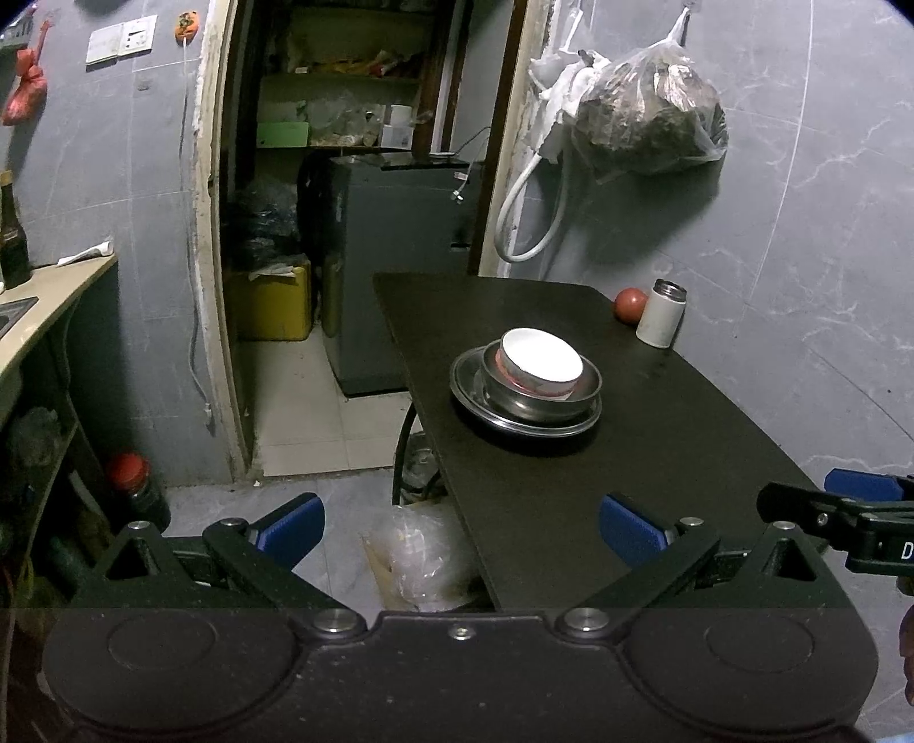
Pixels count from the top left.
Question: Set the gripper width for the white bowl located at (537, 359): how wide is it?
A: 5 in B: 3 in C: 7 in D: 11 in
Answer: B

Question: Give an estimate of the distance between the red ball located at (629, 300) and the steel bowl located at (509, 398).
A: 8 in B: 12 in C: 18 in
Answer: C

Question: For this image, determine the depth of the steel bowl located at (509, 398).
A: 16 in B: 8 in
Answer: A

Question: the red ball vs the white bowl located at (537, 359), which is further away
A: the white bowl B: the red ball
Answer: B

